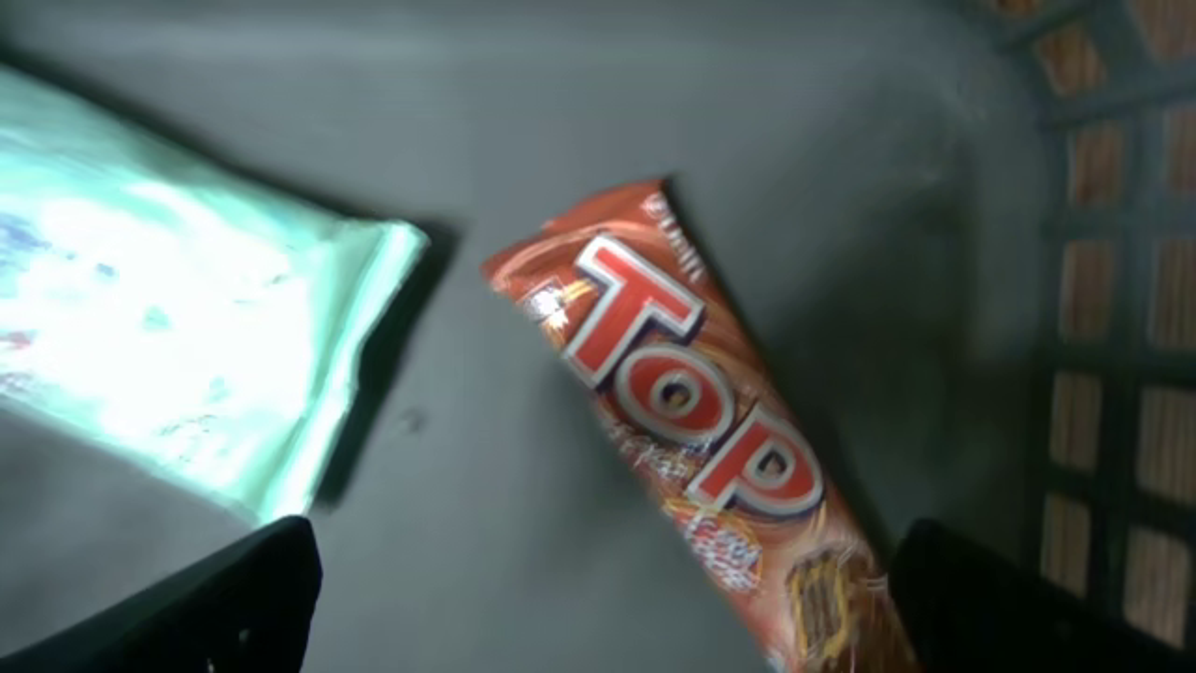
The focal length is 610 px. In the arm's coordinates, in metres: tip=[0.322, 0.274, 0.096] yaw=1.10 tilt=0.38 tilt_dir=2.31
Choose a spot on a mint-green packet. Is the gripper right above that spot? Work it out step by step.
Mint-green packet: at (197, 292)
Spot straight below the gripper: (560, 429)
Error right in the image ≈ -0.085 m
Error up in the image ≈ 0.039 m
Image right, in the arm's axes = (cos(yaw), sin(yaw)) = (cos(1.10), sin(1.10)) = (0.454, 0.891)
Image up, in the arm's axes = (-sin(yaw), cos(yaw)) = (-0.891, 0.454)
Move = error right × image right + error up × image up = -0.085 × (0.454, 0.891) + 0.039 × (-0.891, 0.454) = (-0.073, -0.058) m
New position = tip + move = (0.322, 0.274) + (-0.073, -0.058) = (0.249, 0.216) m
Distance to move = √((-0.073)² + (-0.058)²) = 0.093 m
Lined up (within 0.02 m)? 0.093 ≥ 0.02, so no
